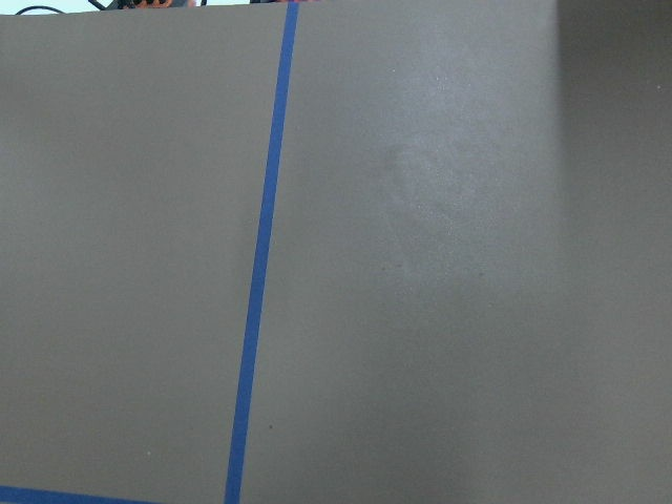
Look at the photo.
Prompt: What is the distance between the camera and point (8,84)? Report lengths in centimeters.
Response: Measured from the camera, point (8,84) is 43.3cm away.

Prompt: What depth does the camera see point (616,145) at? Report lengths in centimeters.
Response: From the viewpoint of this photo, point (616,145) is 34.7cm away.

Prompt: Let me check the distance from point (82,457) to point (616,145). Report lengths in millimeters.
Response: The actual distance between point (82,457) and point (616,145) is close to 435mm.

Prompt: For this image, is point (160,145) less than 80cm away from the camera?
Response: yes

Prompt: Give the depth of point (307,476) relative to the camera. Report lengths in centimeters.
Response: Point (307,476) lies at roughly 31.1cm from the camera.

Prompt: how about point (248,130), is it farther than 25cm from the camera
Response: yes

